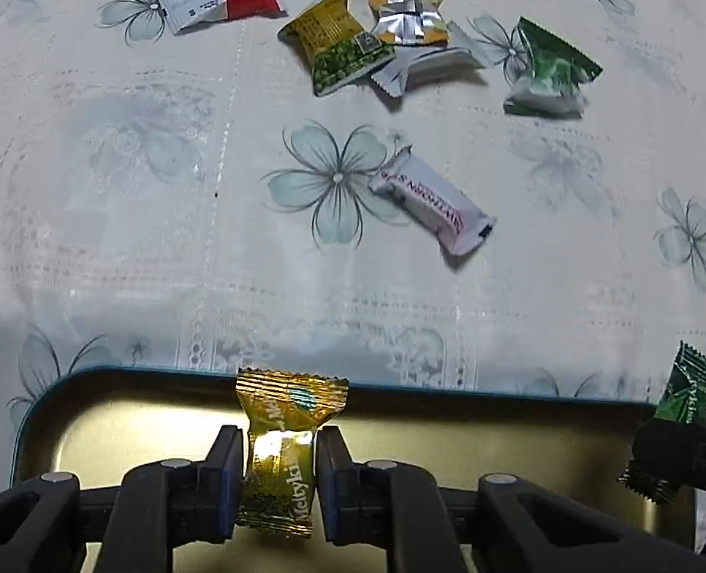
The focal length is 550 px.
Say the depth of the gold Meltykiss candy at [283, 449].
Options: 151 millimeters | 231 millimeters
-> 151 millimeters
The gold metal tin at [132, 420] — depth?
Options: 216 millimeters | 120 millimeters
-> 216 millimeters
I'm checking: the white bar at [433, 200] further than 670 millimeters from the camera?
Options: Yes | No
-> No
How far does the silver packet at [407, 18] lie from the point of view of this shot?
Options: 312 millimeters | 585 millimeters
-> 312 millimeters
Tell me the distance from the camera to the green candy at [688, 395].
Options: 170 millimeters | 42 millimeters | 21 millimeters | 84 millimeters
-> 170 millimeters
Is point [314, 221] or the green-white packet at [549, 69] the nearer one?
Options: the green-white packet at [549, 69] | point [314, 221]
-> point [314, 221]
